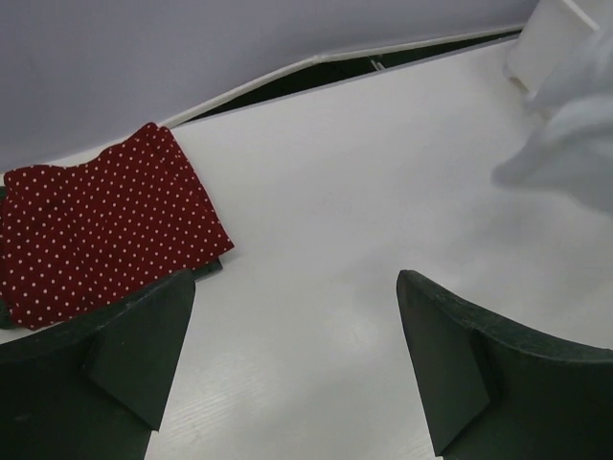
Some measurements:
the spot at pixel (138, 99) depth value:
0.532 m.
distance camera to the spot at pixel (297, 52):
0.616 m.
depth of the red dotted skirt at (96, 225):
0.443 m.
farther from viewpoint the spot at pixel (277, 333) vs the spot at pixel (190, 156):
The spot at pixel (190, 156).
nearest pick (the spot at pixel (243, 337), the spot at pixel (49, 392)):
The spot at pixel (49, 392).
